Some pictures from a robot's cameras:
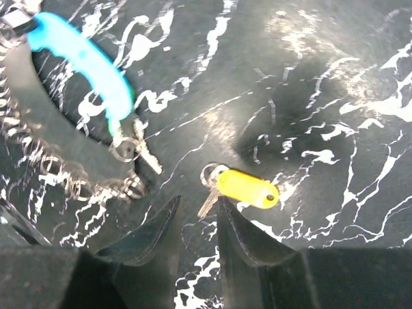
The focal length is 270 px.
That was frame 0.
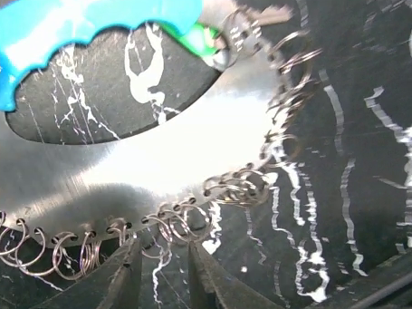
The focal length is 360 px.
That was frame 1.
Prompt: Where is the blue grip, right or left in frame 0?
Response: Left

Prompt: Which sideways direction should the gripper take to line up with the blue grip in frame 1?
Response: Left

